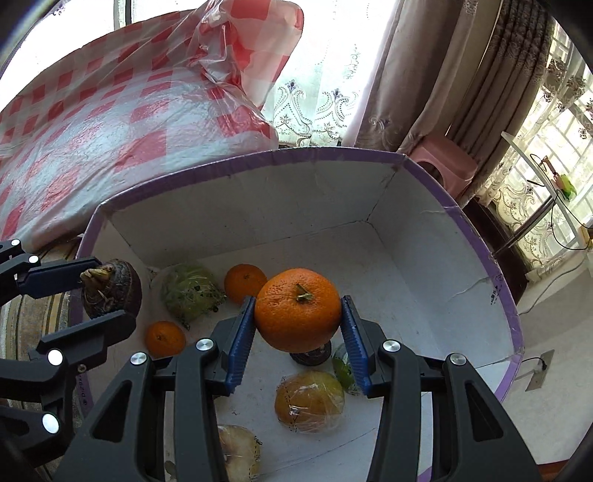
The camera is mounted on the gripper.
From the lens, the surface at [426, 83] is about 0.62 metres away.
The pink plastic stool @ [443, 158] has a depth from the camera of 0.76 metres.
In this photo, of the surface at [128, 165] and the surface at [410, 235], the more distant one is the surface at [410, 235].
The surface at [462, 334] lies at roughly 0.19 metres from the camera.
Between the surface at [230, 338] and the surface at [443, 157], the one closer to the camera is the surface at [230, 338].
The surface at [282, 290] is at a depth of 0.10 metres.
As the crow flies, the surface at [128, 165] to the pink plastic stool @ [443, 158] is 1.01 metres.
The surface at [462, 334] lies at a distance from the surface at [443, 157] of about 0.85 metres.
